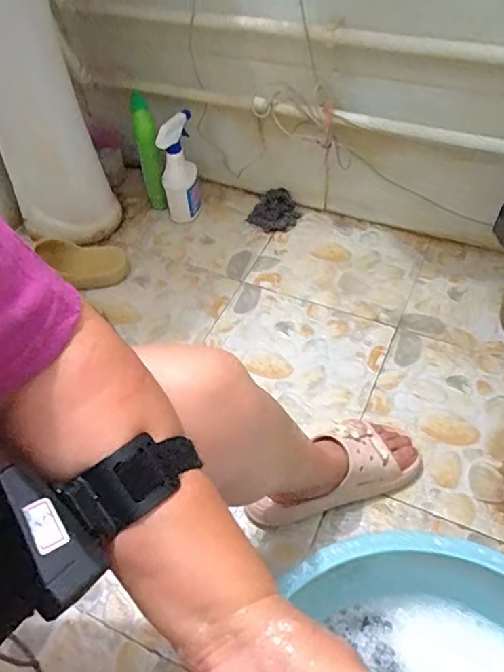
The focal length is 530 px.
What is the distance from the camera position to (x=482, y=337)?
0.918 meters

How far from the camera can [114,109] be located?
118.4 centimetres

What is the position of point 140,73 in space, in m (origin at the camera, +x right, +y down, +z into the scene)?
(-0.229, -0.538, 1.089)

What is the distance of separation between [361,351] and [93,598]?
549mm

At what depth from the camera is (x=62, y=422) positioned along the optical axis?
0.276 metres

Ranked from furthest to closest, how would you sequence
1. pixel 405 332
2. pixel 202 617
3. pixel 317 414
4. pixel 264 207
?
pixel 264 207 → pixel 405 332 → pixel 317 414 → pixel 202 617

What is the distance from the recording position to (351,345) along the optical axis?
0.917m

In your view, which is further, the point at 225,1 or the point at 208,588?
the point at 225,1

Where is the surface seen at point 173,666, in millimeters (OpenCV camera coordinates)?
(-93, 393, 627)

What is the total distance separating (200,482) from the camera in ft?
0.965

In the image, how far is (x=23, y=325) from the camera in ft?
0.865

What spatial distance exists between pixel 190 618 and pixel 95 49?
1.147 m

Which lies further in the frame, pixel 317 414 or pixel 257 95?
pixel 257 95

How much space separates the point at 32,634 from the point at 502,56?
1.012 metres

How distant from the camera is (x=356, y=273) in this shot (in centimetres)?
102.4

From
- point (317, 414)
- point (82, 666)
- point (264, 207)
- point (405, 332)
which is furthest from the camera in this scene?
point (264, 207)

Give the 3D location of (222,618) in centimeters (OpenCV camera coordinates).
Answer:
(-1.4, 14.0, 26.2)

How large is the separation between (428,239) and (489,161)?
0.213 meters

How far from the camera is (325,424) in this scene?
814 millimetres

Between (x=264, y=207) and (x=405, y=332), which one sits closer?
(x=405, y=332)

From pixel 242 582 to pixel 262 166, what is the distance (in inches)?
39.39

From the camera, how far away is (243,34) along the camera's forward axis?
0.949 meters

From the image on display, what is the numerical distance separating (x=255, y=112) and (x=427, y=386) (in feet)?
1.966
